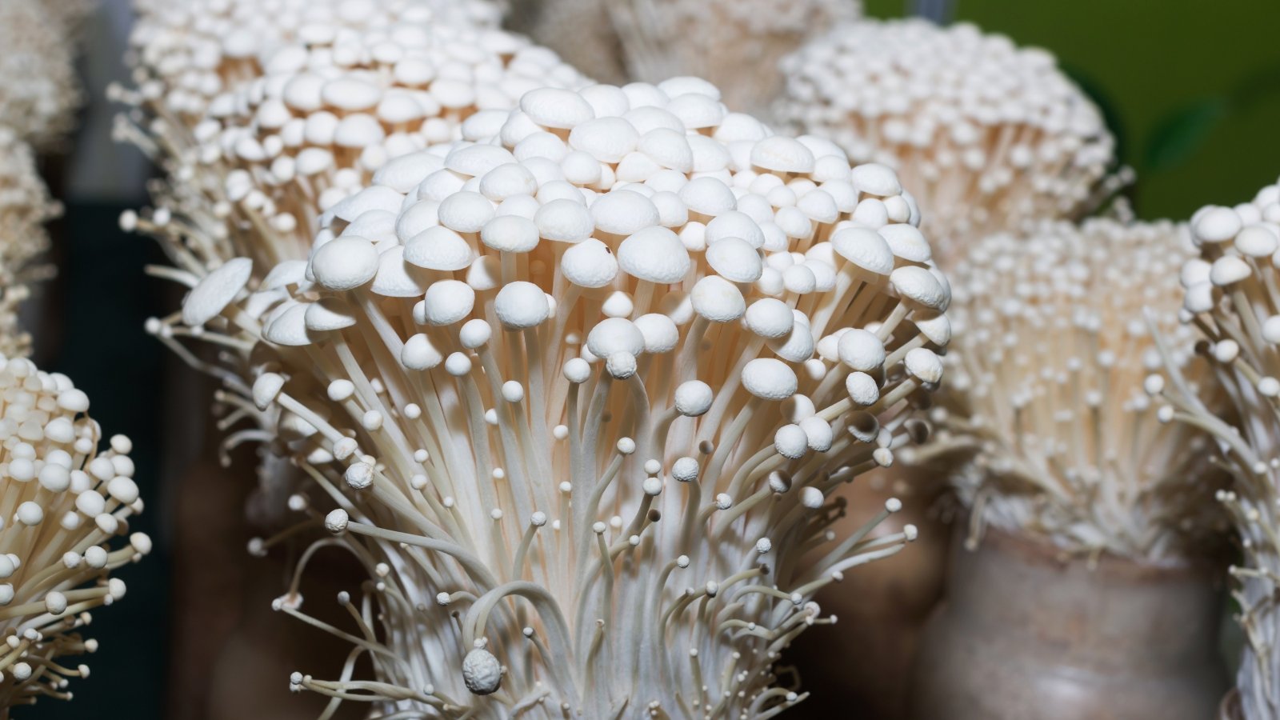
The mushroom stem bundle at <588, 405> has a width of 0.14 meters.
